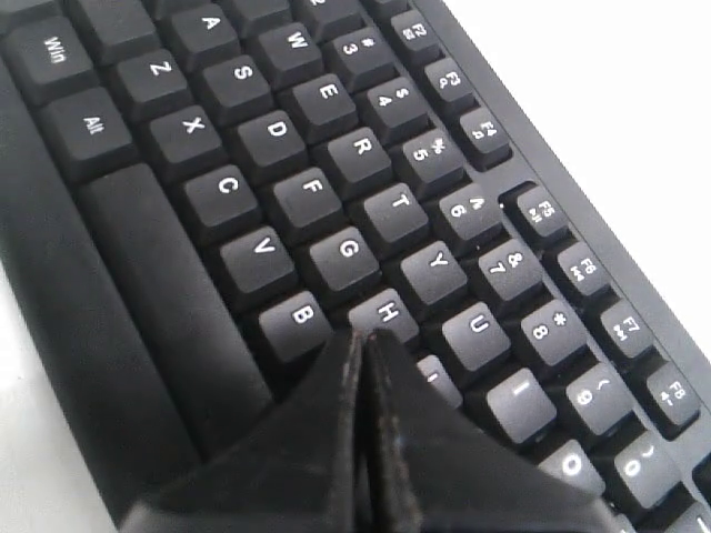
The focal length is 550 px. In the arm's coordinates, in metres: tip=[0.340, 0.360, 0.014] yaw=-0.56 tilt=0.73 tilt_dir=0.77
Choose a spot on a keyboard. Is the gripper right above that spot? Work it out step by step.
Keyboard: pixel (278, 133)
Spot straight below the gripper: (355, 398)
Offset right in the image ≈ -0.021 m
Offset up in the image ≈ 0.067 m
Image right, in the arm's axes = (cos(yaw), sin(yaw)) = (cos(-0.56), sin(-0.56)) = (0.847, -0.531)
Image up, in the arm's axes = (-sin(yaw), cos(yaw)) = (0.531, 0.847)
Move = offset right × image right + offset up × image up = -0.021 × (0.847, -0.531) + 0.067 × (0.531, 0.847) = (0.018, 0.068) m
New position = tip + move = (0.340, 0.360) + (0.018, 0.068) = (0.358, 0.428) m
Distance to move = √(0.018² + 0.068²) = 0.070 m
Lined up (within 0.02 m)? 0.070 ≥ 0.02, so no
